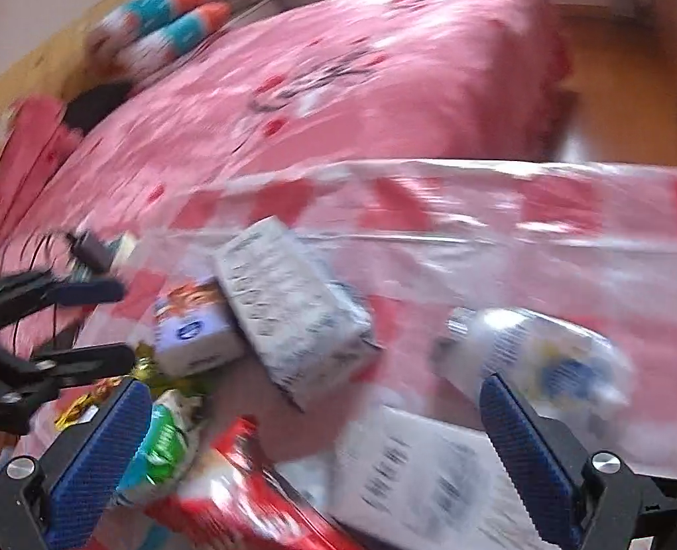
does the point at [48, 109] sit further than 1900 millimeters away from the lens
no

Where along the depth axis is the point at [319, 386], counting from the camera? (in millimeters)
206 millimeters

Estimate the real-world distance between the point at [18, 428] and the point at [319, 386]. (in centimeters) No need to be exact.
15 centimeters

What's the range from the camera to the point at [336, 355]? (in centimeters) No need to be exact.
20 centimeters

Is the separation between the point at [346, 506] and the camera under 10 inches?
yes

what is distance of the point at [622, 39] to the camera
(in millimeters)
1328 millimeters

